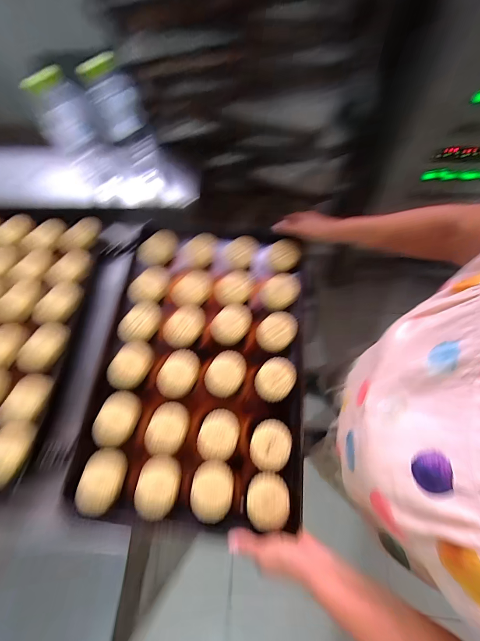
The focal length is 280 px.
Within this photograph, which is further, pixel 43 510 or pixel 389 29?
pixel 389 29

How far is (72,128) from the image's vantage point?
553 millimetres

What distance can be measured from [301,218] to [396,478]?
50.9 centimetres

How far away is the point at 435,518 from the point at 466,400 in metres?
0.097

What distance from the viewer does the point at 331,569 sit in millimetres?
361

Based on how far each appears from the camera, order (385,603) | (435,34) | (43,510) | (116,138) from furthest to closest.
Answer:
(435,34)
(116,138)
(43,510)
(385,603)

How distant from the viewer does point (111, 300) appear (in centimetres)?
63.4

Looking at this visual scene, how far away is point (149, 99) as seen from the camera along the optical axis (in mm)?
692

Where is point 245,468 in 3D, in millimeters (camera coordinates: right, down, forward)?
(9, 260, 490)

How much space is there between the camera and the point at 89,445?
0.491 m

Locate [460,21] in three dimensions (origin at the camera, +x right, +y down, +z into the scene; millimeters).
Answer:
(563, -765, 715)

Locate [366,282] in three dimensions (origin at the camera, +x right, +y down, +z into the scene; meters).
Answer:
(0.699, -0.209, 1.540)

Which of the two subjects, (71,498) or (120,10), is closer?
(71,498)

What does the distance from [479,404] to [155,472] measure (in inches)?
17.89

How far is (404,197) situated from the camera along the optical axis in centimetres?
93.5

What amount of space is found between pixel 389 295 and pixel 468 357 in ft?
4.686

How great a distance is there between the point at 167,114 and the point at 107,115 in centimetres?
25.5

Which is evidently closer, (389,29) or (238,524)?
(238,524)

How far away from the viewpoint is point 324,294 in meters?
1.556

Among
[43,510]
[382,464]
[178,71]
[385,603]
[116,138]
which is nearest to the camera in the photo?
[382,464]

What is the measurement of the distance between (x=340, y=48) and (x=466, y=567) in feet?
3.007

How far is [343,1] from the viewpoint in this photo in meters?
0.560

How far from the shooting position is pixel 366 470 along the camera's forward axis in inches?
11.83
